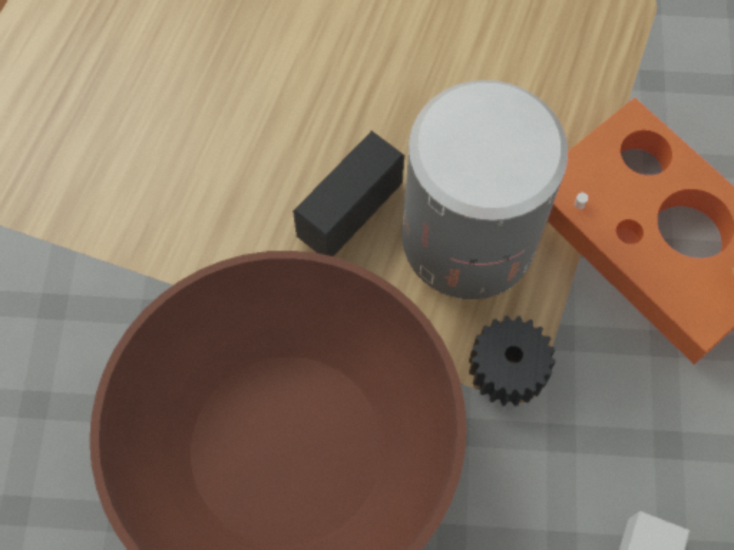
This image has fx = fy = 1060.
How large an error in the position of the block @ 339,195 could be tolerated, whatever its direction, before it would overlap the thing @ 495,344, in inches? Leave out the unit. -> 3.6
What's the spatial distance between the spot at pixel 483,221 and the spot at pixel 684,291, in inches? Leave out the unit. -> 5.5
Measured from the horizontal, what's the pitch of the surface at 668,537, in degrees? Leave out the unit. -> 0
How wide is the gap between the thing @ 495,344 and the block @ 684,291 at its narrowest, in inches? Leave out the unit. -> 2.1
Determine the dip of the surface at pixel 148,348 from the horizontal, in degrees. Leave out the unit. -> 68
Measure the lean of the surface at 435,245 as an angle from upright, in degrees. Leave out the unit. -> 0
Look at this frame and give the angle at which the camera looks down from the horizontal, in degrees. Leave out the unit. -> 68
